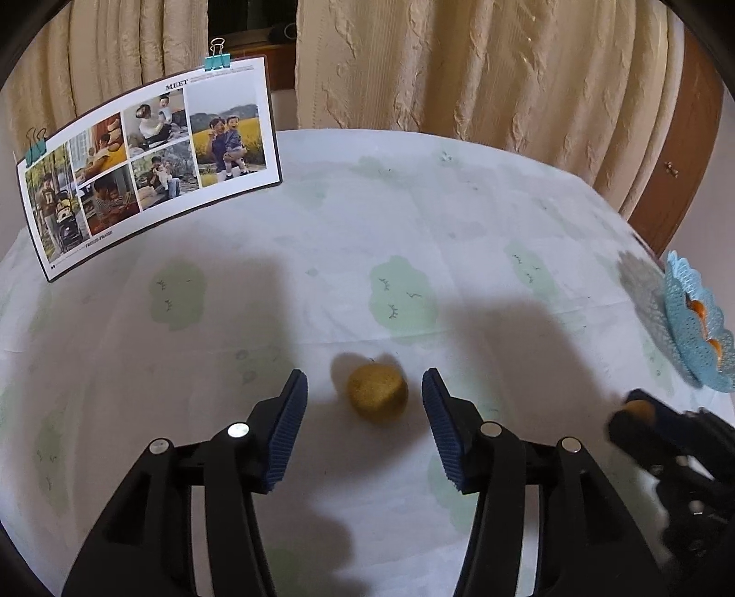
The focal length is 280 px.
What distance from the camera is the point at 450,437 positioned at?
7.8 cm

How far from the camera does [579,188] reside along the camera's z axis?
0.39 m

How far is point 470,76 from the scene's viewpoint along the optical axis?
0.39 meters

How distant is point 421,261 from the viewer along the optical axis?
200 mm

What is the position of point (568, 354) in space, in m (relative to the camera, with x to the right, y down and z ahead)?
(0.140, 0.035, 0.156)

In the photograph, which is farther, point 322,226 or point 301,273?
point 322,226

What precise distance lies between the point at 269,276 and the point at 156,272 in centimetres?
9.7

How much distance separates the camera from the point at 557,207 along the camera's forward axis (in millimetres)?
303

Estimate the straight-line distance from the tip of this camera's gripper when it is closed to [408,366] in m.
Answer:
0.03

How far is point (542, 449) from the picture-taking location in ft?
0.22

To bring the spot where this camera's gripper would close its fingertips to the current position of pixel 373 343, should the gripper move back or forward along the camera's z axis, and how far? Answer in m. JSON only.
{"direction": "forward", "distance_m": 0.023}

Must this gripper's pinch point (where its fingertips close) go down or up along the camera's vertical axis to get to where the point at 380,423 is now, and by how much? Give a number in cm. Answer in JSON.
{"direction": "down", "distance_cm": 2.0}

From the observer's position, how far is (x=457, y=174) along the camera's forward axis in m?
0.31

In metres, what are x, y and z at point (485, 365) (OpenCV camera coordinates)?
(0.069, 0.035, 0.149)

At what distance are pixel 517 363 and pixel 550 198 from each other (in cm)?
30.5

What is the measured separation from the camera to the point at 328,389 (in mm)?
134

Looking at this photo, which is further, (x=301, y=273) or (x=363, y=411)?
(x=301, y=273)

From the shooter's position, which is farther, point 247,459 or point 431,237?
point 431,237

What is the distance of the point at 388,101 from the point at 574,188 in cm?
38.2

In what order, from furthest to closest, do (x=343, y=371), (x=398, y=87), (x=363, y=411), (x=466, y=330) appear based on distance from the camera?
(x=398, y=87)
(x=466, y=330)
(x=343, y=371)
(x=363, y=411)

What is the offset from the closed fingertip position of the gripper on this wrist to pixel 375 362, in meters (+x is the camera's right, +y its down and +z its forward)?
(0.005, -0.004, 0.016)

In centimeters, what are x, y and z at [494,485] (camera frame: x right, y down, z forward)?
(3.2, 4.4, 5.3)

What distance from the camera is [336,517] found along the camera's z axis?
9.4cm

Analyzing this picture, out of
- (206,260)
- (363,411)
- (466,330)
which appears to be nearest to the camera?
(363,411)

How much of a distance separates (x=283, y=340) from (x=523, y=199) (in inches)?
12.70

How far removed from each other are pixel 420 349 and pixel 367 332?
0.103 ft

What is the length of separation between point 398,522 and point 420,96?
717 mm
